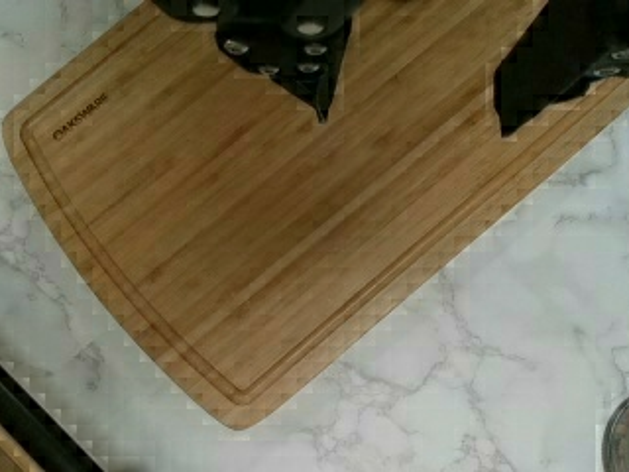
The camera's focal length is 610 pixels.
depth of the bamboo cutting board located at (266, 227)
a) 89.3 centimeters
b) 187.0 centimeters
c) 20.4 centimeters
d) 42.7 centimeters
d) 42.7 centimeters

depth of pixel (38, 307)
a) 26.3 centimeters
b) 43.7 centimeters
b) 43.7 centimeters

depth of pixel (417, 331)
a) 85.6 centimeters
b) 42.6 centimeters
b) 42.6 centimeters

depth of pixel (246, 242)
a) 177.5 centimeters
b) 110.2 centimeters
c) 68.4 centimeters
d) 42.5 centimeters
d) 42.5 centimeters

depth of pixel (486, 311)
a) 42.8 centimeters
b) 82.5 centimeters
c) 158.9 centimeters
d) 22.2 centimeters
a) 42.8 centimeters

depth of pixel (109, 101)
a) 44.5 centimeters
b) 91.5 centimeters
c) 387.0 centimeters
d) 188.1 centimeters
a) 44.5 centimeters

Work out how far pixel (215, 199) is from the camera's viewpoint.
a) 9.8 centimeters
b) 43.1 centimeters
c) 20.6 centimeters
b) 43.1 centimeters

